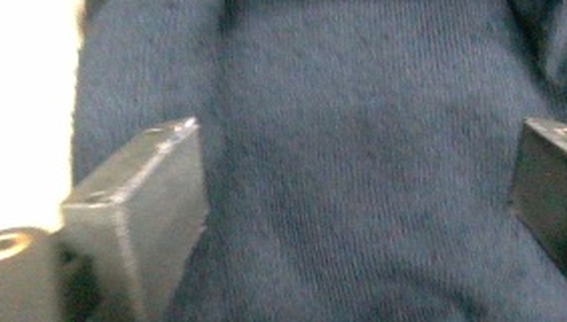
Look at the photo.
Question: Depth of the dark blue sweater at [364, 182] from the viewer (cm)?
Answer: 15.6

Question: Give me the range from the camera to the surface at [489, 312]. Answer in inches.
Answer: 5.8

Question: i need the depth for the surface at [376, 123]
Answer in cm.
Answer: 15.9

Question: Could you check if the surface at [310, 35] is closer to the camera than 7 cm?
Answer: no

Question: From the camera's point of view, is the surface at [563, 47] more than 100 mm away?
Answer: yes

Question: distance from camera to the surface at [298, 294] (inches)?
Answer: 5.9

